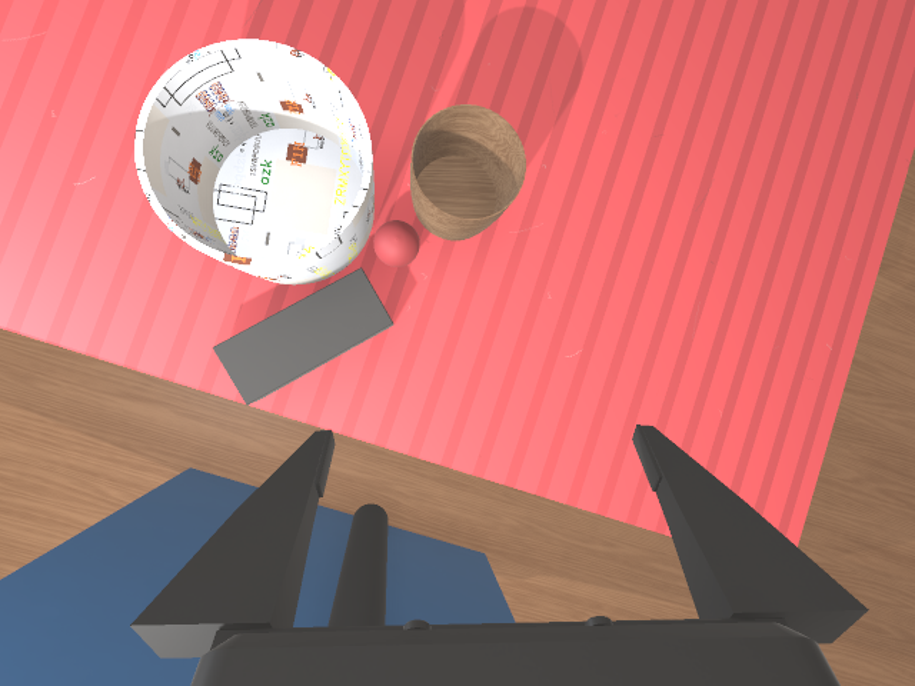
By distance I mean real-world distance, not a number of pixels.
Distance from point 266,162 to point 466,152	6in
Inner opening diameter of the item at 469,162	3in
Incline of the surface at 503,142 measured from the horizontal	89 deg
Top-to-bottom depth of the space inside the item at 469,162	3in
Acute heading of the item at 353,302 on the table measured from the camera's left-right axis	30 deg
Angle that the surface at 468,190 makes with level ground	0 deg
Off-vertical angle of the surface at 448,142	4 deg
